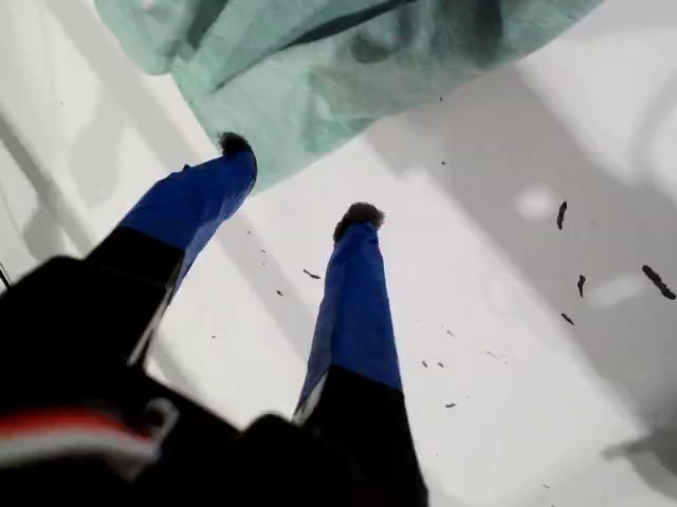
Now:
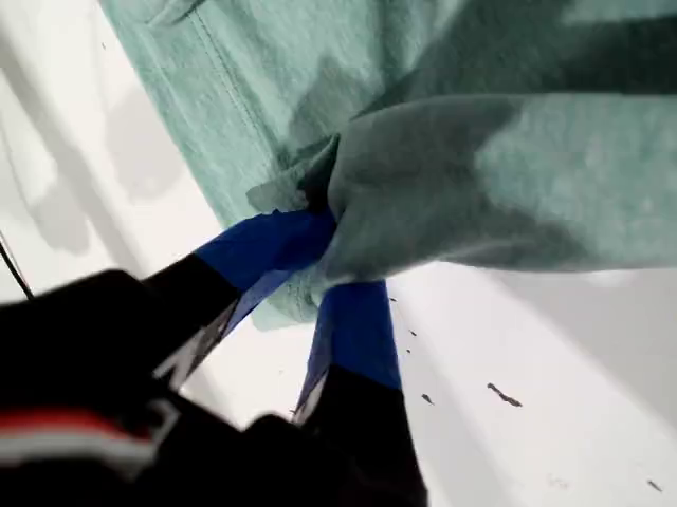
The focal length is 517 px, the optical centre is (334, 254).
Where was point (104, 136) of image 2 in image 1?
[71, 157]
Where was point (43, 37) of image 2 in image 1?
[29, 96]
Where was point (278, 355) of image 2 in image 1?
[199, 293]
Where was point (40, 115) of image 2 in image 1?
[26, 152]
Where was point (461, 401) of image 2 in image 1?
[304, 283]
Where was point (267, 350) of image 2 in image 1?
[192, 292]
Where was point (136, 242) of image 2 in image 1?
[97, 233]
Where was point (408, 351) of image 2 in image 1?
[271, 257]
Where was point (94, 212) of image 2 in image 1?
[66, 218]
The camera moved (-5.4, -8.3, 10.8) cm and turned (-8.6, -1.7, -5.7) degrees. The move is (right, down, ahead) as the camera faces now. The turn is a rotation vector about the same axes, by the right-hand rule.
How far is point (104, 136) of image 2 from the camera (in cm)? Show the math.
Same point in image 1: (71, 157)
Lens distortion: small
With the camera's turn undone = (71, 157) rotated by (8.6, 1.7, 5.7) degrees = (94, 50)
Disparity in y = 50 - 136 = -86 px
Pixels from centre = 50 - 254 = -204 px
Depth = (focal length · move down - pixels from centre · move ahead) / disparity = (517 · (-8.3) - (-204) · 10.8) / (-86) = (-4291.1 - (-2203.2)) / (-86) = -2087.9 / (-86) = 24.3 cm
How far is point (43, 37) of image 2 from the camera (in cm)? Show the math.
Same point in image 1: (29, 96)
Lens distortion: small
With the camera's turn undone = (29, 96) rotated by (8.6, 1.7, 5.7) degrees = (52, -21)
Disparity in y = -21 - 37 = -58 px
Pixels from centre = -21 - 254 = -275 px
Depth = (focal length · move down - pixels from centre · move ahead) / disparity = (517 · (-8.3) - (-275) · 10.8) / (-58) = (-4291.1 - (-2970)) / (-58) = -1321.1 / (-58) = 22.8 cm
